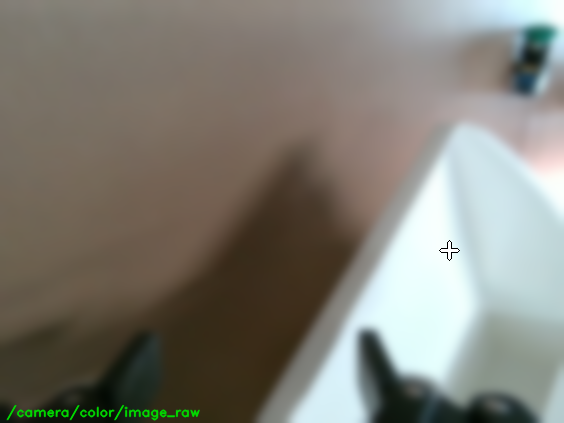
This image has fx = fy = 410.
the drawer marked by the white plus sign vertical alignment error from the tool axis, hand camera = Up: 15 millimetres.
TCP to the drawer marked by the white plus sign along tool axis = 103 millimetres.
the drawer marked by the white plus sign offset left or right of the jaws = Right: 118 millimetres.
